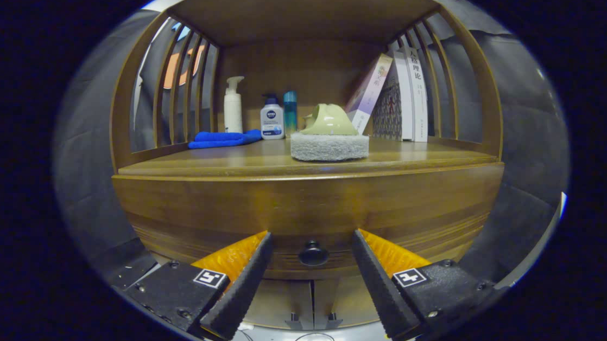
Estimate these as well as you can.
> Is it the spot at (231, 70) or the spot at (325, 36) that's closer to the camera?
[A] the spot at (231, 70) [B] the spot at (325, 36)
[B]
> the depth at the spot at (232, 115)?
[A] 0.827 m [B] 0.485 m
[B]
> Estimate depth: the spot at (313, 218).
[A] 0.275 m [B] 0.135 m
[B]
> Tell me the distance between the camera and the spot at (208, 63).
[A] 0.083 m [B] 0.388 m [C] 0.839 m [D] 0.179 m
[B]
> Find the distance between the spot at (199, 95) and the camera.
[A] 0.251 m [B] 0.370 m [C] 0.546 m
[B]
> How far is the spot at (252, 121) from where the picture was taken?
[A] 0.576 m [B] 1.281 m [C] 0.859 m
[A]
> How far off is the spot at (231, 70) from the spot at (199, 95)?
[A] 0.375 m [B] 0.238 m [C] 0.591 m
[B]
